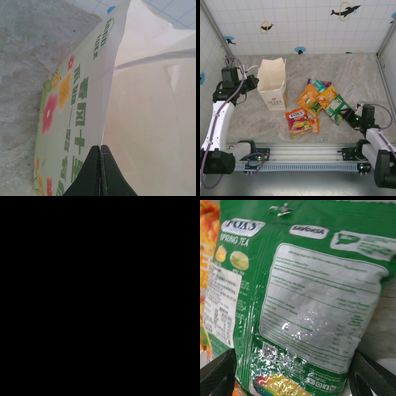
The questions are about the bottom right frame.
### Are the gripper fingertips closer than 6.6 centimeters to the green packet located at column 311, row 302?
yes

